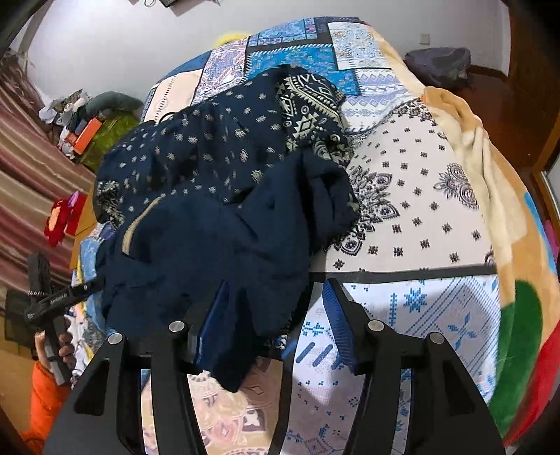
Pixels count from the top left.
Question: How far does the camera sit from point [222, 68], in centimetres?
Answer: 46.5

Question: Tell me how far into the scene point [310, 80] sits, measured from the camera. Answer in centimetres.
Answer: 24.0

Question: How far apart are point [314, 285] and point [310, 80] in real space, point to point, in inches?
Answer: 10.5

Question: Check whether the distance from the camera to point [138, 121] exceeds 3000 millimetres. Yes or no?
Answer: No.

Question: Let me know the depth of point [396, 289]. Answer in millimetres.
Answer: 102

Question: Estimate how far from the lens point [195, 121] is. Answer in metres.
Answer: 0.226

